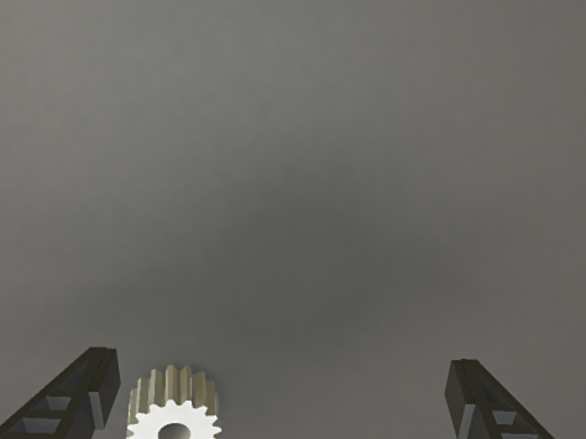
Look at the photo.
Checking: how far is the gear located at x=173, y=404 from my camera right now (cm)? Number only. 17.3
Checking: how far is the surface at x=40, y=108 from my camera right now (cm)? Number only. 14.5
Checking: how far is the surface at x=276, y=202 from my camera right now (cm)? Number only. 16.6
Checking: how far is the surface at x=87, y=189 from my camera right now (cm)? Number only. 15.6
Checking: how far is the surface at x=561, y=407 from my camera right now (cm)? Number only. 22.2
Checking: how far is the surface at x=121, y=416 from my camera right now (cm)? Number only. 19.1
